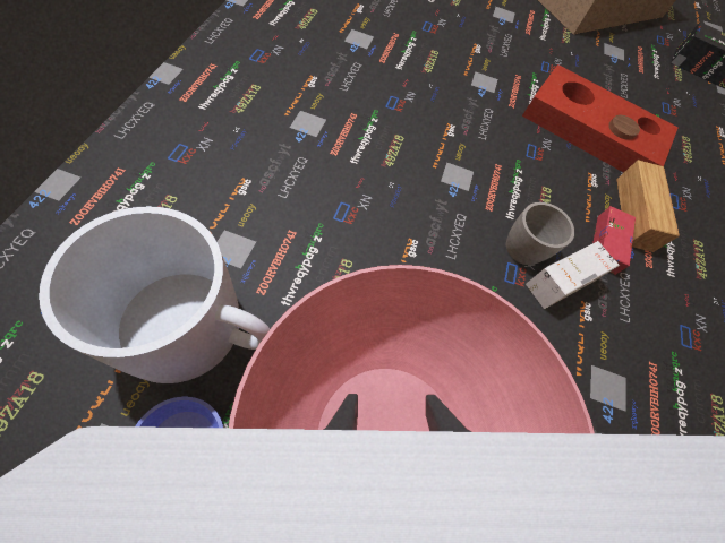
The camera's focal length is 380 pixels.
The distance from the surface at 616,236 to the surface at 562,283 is 0.099 m.
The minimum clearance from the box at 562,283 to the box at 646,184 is 0.061 m.
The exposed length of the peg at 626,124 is 0.006 m.
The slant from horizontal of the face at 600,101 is 0°.
